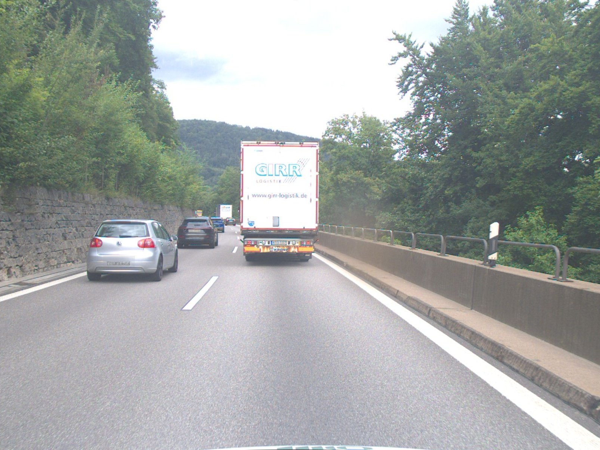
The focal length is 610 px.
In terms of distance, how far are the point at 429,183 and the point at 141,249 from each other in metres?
23.8

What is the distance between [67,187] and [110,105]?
192 inches

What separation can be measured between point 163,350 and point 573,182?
23192 mm

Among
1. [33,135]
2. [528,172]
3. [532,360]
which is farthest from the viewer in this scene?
[528,172]

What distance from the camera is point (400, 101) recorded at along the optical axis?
39.0 metres

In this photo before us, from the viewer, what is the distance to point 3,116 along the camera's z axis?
1490 cm

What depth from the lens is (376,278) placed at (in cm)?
1505

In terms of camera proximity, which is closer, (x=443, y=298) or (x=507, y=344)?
(x=507, y=344)

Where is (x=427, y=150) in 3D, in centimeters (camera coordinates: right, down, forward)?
(804, -444, 3818)

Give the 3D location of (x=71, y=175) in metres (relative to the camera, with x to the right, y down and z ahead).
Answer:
(-7.68, -1.58, 20.24)

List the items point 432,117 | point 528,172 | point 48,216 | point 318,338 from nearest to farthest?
point 318,338, point 48,216, point 528,172, point 432,117

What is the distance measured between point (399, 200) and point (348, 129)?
2129 cm

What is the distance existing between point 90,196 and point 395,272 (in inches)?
480

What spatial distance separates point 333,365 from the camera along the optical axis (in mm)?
6394

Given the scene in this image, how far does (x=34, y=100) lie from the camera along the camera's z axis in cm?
1583

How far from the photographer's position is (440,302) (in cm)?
1033

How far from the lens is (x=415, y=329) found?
8.59 m

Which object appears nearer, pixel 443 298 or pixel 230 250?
pixel 443 298

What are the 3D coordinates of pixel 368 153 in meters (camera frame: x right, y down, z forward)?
(6.24, -6.15, 54.92)

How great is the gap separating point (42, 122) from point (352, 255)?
1218cm

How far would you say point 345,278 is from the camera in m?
16.3

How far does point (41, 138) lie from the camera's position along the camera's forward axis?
17.6 m

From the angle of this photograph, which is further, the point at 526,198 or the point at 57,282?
the point at 526,198
